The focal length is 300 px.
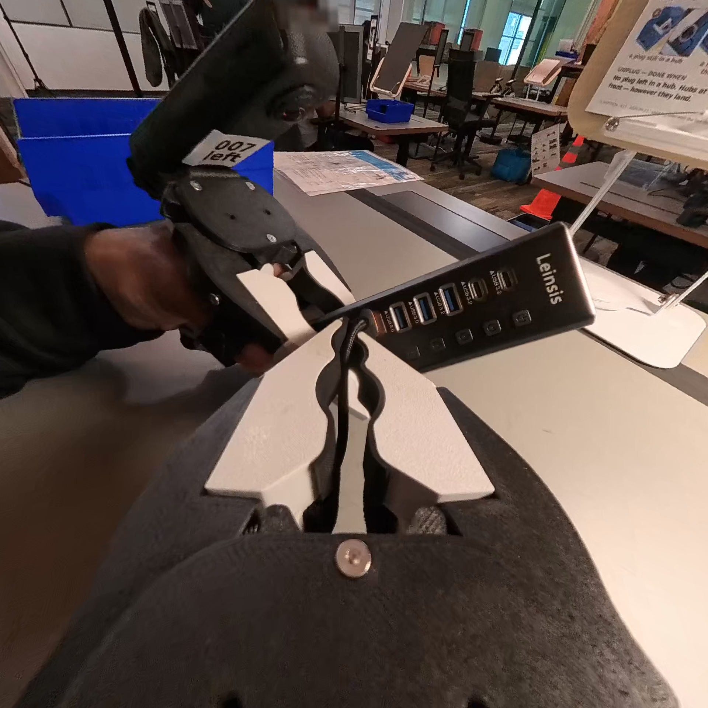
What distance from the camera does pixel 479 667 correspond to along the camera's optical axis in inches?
1.58

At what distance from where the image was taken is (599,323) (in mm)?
339

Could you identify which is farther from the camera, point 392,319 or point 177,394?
point 177,394

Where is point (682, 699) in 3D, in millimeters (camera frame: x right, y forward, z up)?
(158, 142, -166)

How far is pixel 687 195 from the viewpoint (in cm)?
133.2

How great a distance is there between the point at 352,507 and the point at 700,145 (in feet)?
1.513

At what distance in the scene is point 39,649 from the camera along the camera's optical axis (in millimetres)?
134

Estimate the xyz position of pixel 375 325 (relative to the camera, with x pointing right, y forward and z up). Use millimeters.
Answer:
(11, 161, 16)

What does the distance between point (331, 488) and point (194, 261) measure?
0.152 m

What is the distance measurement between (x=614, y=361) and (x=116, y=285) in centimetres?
43.1

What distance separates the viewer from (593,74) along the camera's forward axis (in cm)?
34.8

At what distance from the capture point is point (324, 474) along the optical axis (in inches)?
2.86

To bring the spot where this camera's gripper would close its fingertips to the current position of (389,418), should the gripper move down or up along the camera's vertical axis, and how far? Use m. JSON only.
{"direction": "down", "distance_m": 0.032}

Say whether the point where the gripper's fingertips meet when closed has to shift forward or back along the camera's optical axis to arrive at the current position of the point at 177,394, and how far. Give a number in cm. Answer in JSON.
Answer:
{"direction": "forward", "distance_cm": 7.7}

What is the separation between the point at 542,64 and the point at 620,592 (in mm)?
5378

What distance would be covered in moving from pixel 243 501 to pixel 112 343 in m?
0.212

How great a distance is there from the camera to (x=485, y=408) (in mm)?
249

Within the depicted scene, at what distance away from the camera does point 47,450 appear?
0.193 metres

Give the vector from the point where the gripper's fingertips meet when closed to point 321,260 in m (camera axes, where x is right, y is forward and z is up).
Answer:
(-0.021, 0.052, 0.051)

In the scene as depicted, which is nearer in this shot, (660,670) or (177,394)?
(660,670)

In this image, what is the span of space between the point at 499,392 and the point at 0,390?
15.06 inches

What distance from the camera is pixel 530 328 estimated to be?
139mm

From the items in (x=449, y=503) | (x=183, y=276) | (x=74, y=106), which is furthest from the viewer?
(x=74, y=106)

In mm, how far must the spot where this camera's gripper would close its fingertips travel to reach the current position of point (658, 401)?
308

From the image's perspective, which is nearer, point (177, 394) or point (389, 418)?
point (389, 418)

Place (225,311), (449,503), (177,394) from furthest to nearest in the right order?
1. (177,394)
2. (225,311)
3. (449,503)

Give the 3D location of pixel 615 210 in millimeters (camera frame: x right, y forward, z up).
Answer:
(1072, 1219, 588)
